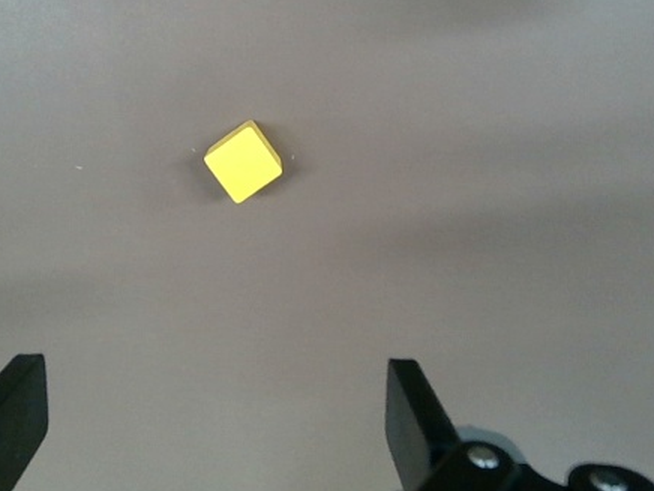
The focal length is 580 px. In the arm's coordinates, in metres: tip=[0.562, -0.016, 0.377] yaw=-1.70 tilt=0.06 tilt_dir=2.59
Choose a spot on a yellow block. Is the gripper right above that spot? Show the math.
Yellow block: pixel (242, 159)
Where the gripper would land: (252, 168)
Gap right in the picture: about -0.009 m
Gap up in the picture: about 0.007 m
Picture right, in the arm's axes = (cos(yaw), sin(yaw)) = (cos(-1.70), sin(-1.70)) = (-0.129, -0.992)
Picture up, in the arm's axes = (-sin(yaw), cos(yaw)) = (0.992, -0.129)
Move = gap right * picture right + gap up * picture up = -0.009 * (-0.129, -0.992) + 0.007 * (0.992, -0.129) = (0.008, 0.008) m
New position = tip + move = (0.562, -0.016) + (0.008, 0.008) = (0.570, -0.008) m
Length of the move = sqrt(0.008^2 + 0.008^2) = 0.011 m
Lined up (within 0.02 m)? 0.011 < 0.02, so yes
